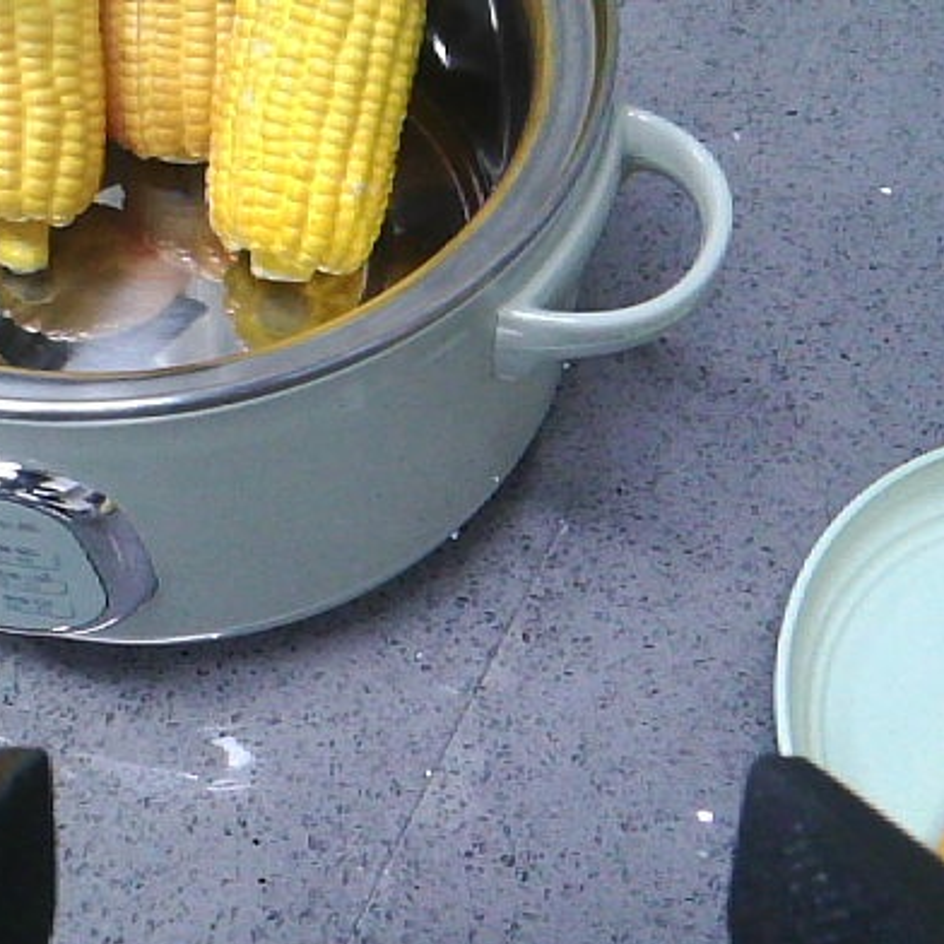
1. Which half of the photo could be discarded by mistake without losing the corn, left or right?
right
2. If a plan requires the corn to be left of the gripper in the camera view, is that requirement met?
yes
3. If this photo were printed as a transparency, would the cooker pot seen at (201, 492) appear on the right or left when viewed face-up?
left
